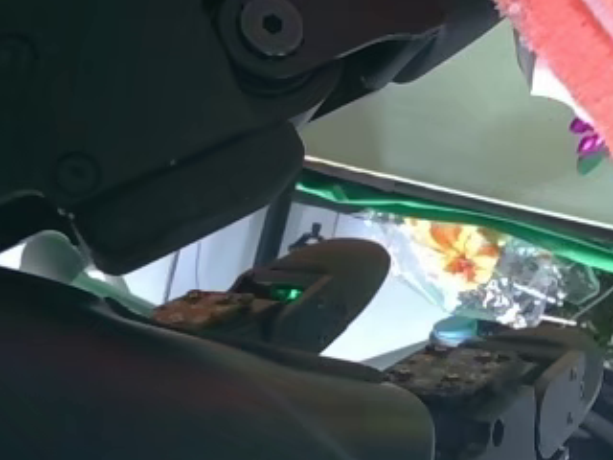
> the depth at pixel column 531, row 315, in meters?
0.946 m
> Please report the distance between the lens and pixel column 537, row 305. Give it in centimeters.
94.1 cm
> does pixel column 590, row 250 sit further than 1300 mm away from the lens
no
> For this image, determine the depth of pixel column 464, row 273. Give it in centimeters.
88.2 cm
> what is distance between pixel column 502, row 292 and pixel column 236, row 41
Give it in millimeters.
869 mm
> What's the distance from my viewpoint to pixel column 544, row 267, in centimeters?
90.1 cm
